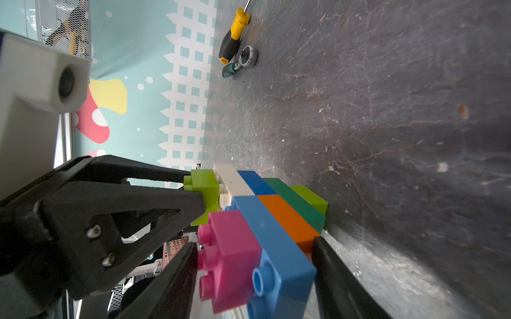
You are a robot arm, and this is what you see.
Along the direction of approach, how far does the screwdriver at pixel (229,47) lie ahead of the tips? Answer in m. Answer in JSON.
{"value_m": 0.345}
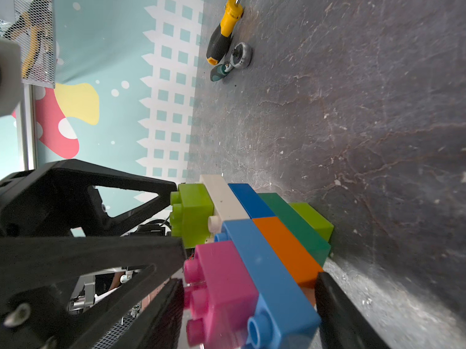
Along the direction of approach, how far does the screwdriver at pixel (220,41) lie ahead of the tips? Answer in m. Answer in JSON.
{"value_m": 0.344}
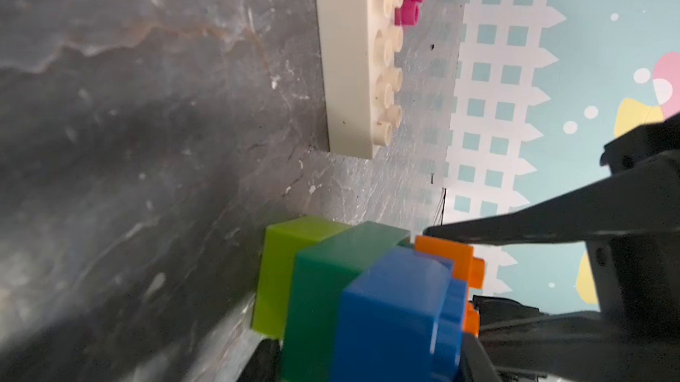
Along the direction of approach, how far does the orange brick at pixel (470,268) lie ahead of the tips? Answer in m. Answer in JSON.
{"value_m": 0.041}
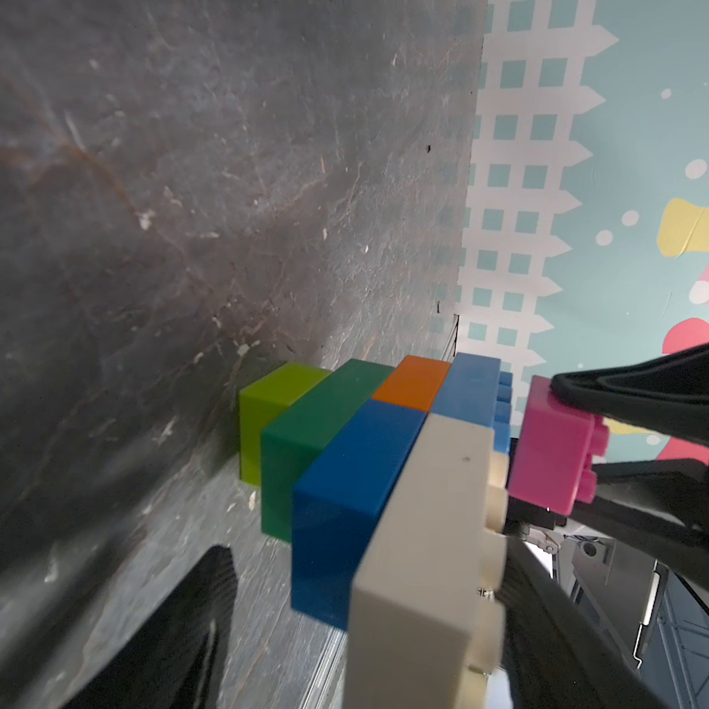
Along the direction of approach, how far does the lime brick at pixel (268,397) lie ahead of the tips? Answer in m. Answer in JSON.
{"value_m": 0.042}
